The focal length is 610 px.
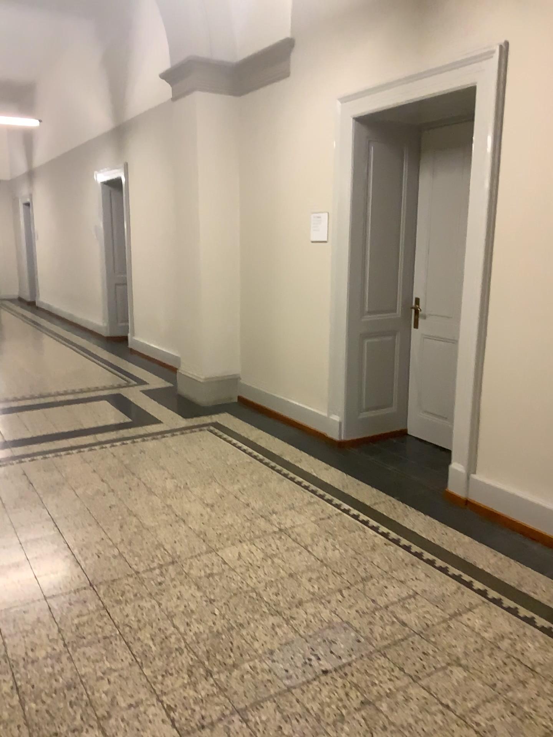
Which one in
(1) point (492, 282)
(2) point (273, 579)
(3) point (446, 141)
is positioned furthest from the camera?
(3) point (446, 141)

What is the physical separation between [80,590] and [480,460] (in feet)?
7.31

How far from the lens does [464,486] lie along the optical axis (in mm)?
3578

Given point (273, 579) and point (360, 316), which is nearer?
point (273, 579)

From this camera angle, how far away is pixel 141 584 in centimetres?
272

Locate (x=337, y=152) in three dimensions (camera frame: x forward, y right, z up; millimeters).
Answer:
(4293, 432, 1454)

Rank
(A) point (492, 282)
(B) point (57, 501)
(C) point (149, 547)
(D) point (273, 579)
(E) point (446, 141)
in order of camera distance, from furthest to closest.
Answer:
1. (E) point (446, 141)
2. (B) point (57, 501)
3. (A) point (492, 282)
4. (C) point (149, 547)
5. (D) point (273, 579)

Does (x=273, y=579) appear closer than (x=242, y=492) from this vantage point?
Yes

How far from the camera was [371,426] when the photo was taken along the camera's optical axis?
473cm

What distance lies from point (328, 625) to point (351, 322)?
96.4 inches

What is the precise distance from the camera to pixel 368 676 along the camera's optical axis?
2172 mm

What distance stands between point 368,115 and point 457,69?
86cm

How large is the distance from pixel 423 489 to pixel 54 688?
2376 millimetres

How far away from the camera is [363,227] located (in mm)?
4422

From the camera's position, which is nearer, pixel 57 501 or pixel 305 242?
pixel 57 501

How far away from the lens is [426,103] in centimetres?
377

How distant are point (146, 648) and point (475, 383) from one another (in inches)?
86.8

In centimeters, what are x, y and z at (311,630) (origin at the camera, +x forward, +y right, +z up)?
(242, 14, -106)

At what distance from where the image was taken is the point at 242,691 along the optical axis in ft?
6.88

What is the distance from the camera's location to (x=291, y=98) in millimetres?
4887

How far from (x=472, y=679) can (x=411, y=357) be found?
2854 millimetres

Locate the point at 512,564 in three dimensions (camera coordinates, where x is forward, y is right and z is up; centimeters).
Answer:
(291, 113, -97)

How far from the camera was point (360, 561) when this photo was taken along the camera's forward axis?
2.94 meters
